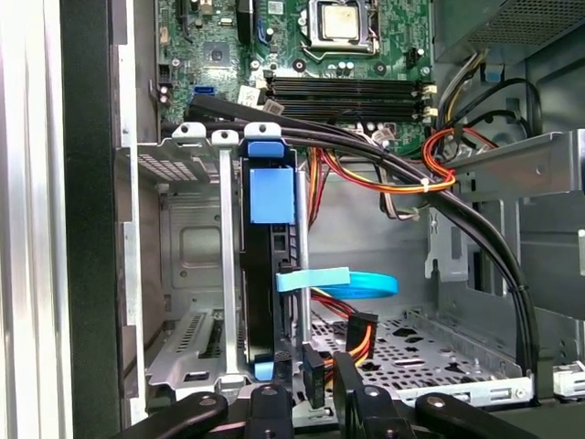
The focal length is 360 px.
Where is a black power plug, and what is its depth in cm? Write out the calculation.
Position in the image: (313, 370)
Endpoints: (313, 348), (315, 408)
Span in the image = √((315 - 313)² + (408 - 348)²) = 60 px
Actual span ≈ 2.6 cm
Depth = focal length · actual span / span in the image = 360 · 2.6 / 60 = 15.6 cm
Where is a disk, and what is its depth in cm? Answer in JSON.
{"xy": [271, 275], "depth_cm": 17.8}
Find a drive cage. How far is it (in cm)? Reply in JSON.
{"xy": [228, 274], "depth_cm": 17.4}
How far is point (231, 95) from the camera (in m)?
0.312
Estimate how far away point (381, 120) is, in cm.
32.6
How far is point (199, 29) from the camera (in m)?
0.309
